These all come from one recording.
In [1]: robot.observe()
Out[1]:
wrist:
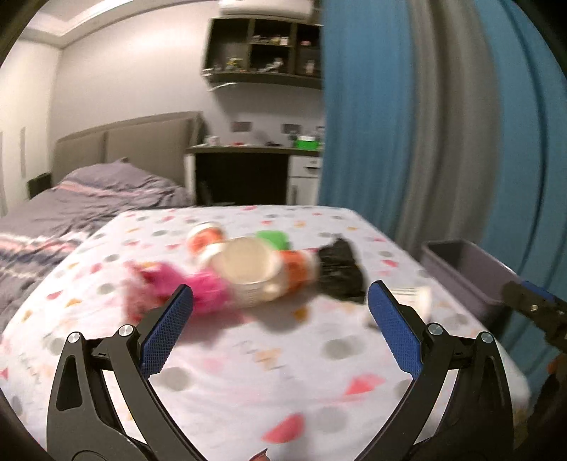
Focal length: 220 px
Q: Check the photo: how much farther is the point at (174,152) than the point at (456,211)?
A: 105.2 cm
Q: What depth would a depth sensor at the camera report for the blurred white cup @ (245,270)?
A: 24.3 cm
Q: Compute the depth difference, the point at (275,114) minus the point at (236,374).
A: 161.5 cm
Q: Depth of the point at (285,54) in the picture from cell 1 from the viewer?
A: 141.1 cm
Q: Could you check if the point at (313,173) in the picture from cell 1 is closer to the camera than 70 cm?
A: no
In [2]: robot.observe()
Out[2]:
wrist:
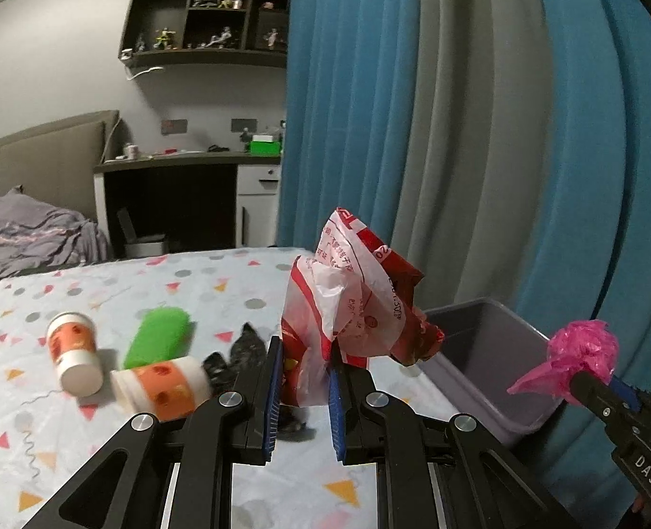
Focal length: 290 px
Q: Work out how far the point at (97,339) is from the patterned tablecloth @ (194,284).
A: 20.1 cm
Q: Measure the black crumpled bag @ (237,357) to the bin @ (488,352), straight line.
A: 44.7 cm
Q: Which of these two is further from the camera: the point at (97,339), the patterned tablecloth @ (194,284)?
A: the patterned tablecloth @ (194,284)
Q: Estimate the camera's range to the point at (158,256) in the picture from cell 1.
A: 36.4 cm
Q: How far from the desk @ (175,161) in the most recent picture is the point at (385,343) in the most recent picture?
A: 135.0 cm
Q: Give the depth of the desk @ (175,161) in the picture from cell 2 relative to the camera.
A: 114.0 cm
